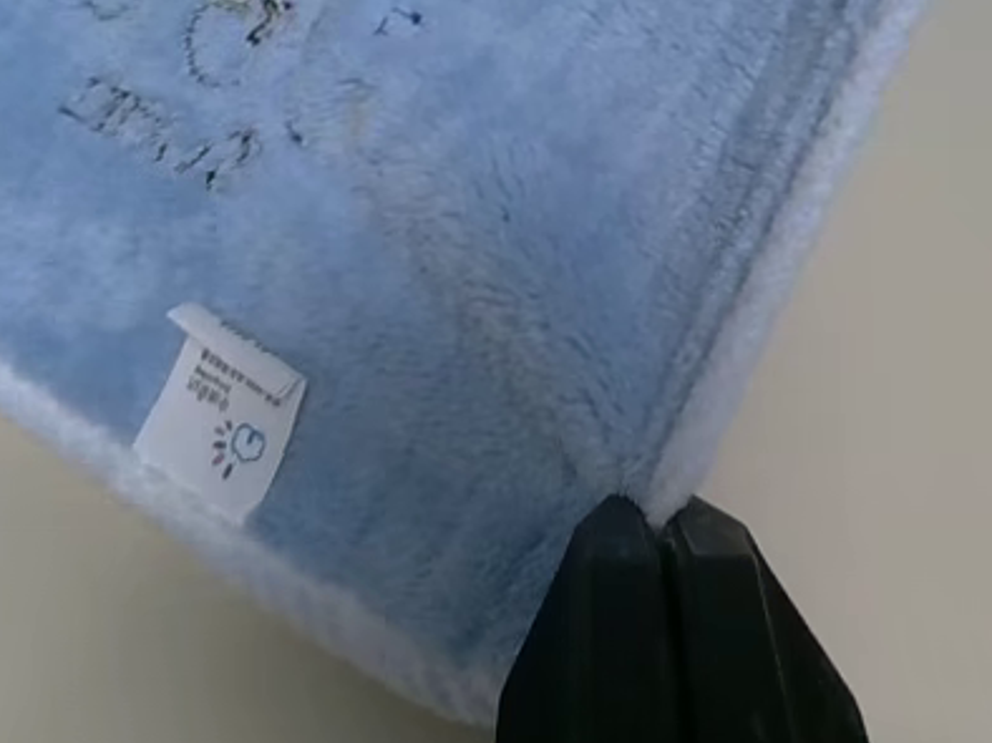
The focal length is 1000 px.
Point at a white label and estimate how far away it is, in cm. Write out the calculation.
Position in the image: (222, 419)
Edges: (170, 479), (255, 346)
Apparent size = sqrt((255 - 170)^2 + (479 - 346)^2) = 158 px
Real size: about 2.1 cm
Distance = focal length * real size / apparent size = 1000 * 2.1 / 158 = 13.3 cm
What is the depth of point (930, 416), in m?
0.148
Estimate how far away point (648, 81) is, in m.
0.135
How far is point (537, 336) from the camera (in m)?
0.128
